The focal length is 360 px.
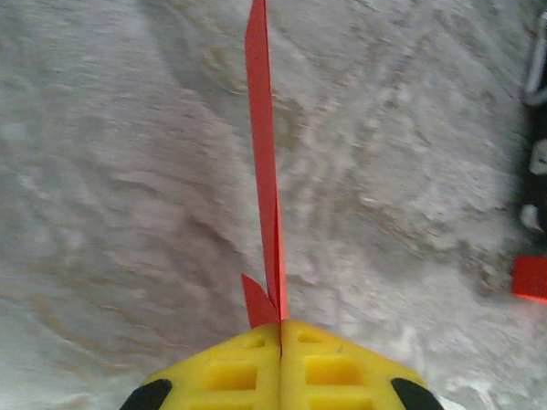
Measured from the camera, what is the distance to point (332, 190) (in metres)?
0.21

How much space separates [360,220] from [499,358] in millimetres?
160

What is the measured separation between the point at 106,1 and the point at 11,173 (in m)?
0.09

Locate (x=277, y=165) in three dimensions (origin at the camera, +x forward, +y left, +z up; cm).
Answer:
(20.0, -0.2, 2.2)

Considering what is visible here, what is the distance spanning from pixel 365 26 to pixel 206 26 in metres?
0.11

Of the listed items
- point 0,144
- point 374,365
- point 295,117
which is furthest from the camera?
point 295,117

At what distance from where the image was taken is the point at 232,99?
0.19m

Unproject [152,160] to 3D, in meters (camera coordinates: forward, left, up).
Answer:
(0.173, 0.058, 0.022)

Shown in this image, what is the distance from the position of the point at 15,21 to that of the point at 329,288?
200mm

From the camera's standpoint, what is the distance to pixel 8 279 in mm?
147

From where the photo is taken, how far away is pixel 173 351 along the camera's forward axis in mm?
170

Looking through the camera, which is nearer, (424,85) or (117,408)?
(117,408)

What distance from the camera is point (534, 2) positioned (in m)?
0.31

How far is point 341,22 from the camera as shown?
0.735 feet

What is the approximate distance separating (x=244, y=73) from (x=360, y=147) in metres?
0.08

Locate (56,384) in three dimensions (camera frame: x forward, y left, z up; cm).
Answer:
(15.1, 9.2, -7.6)

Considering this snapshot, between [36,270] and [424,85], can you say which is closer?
[36,270]

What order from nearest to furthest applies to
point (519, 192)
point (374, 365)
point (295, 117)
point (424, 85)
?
point (374, 365) → point (295, 117) → point (424, 85) → point (519, 192)

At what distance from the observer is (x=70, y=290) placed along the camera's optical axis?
0.16 metres

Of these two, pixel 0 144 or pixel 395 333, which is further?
pixel 395 333

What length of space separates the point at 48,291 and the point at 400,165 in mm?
208

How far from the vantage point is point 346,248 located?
0.21m

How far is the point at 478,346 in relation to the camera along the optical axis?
0.25 meters
